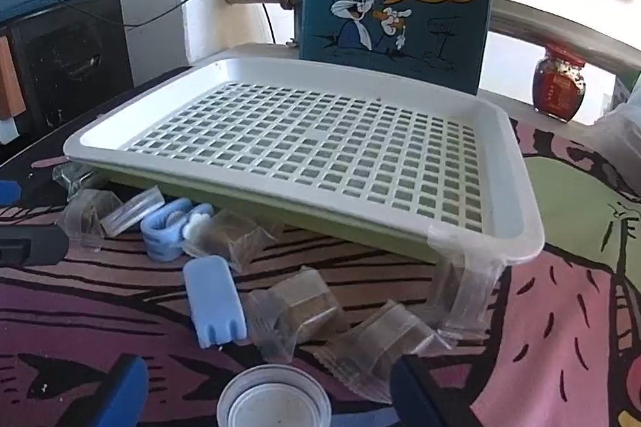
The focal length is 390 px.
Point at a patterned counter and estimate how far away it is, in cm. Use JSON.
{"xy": [563, 385], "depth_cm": 14.2}
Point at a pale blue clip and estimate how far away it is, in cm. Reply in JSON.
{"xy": [214, 302], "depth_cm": 15.7}
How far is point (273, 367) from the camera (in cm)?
15.0
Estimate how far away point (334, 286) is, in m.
0.197
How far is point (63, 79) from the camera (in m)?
0.433
